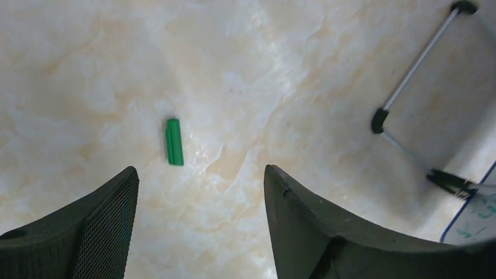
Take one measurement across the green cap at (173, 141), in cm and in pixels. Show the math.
True size ≈ 4.0 cm
Edge pixels: (171, 119), (176, 164)
Size in the image = √((176 - 171)² + (164 - 119)²) = 45 px
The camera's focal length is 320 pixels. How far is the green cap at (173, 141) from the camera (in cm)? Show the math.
Depth = focal length × true size / size in the image = 320 × 4.0 / 45 = 28.4 cm
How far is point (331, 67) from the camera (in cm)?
30.4
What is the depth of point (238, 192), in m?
0.309
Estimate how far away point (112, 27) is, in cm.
25.6
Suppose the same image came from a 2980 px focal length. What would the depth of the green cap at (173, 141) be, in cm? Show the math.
Depth = focal length × true size / size in the image = 2980 × 4.0 / 45 = 264.9 cm
